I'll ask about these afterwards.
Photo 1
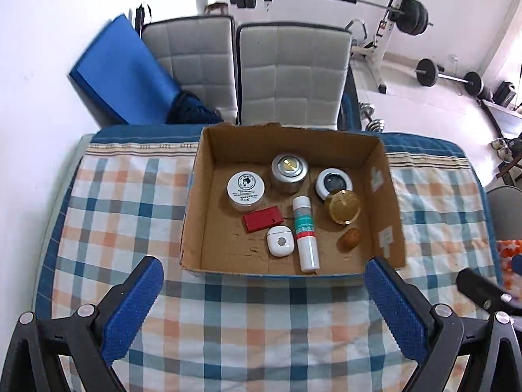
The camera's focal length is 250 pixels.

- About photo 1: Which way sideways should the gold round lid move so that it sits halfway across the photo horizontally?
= left
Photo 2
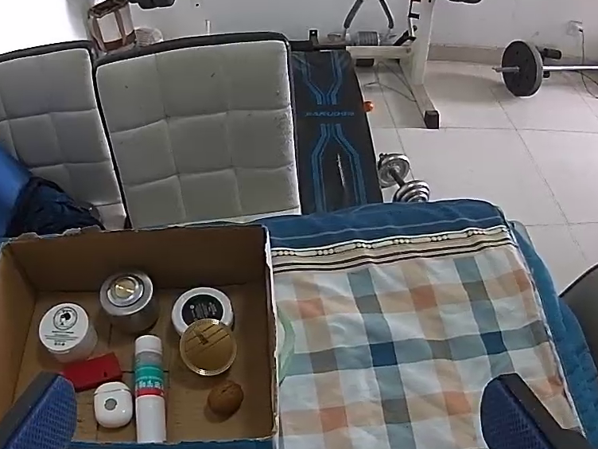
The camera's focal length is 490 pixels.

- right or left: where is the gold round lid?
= left
